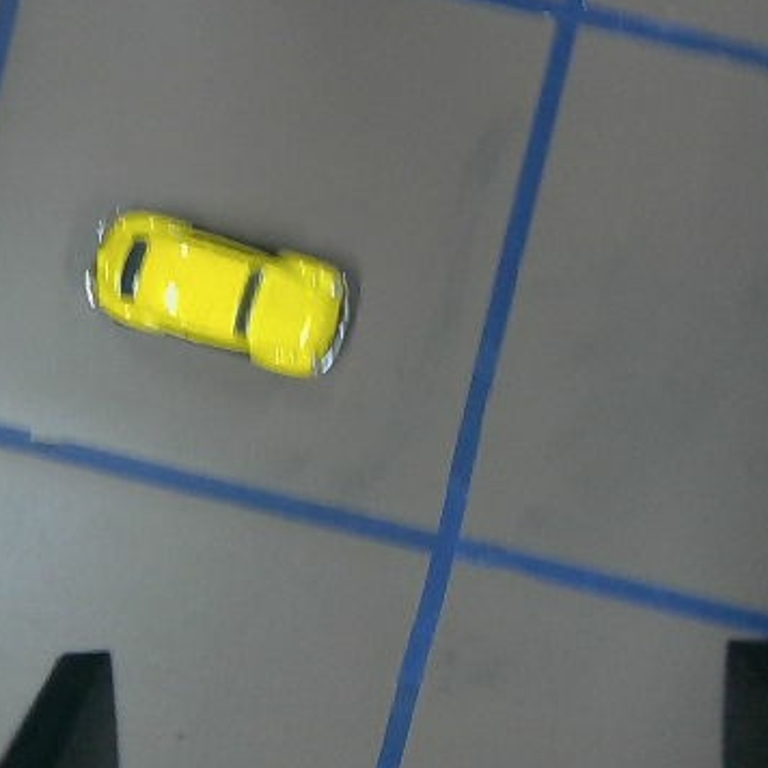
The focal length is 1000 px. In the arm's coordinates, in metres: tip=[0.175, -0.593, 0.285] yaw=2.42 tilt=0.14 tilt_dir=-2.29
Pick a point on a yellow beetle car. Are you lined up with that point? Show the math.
Yellow beetle car: at (169, 277)
Going straight down, the gripper lands at: (369, 464)
Error right in the image ≈ -0.083 m
Error up in the image ≈ 0.083 m
Image right, in the arm's axes = (cos(yaw), sin(yaw)) = (cos(2.42), sin(2.42)) = (-0.751, 0.661)
Image up, in the arm's axes = (-sin(yaw), cos(yaw)) = (-0.661, -0.751)
Move = error right * image right + error up * image up = -0.083 * (-0.751, 0.661) + 0.083 * (-0.661, -0.751) = (0.007, -0.117) m
Target = tip + move = (0.175, -0.593) + (0.007, -0.117) = (0.182, -0.710) m
Distance to move = sqrt(0.007^2 + (-0.117)^2) = 0.117 m
Lined up (within 0.02 m)? 0.117 >= 0.02, so no
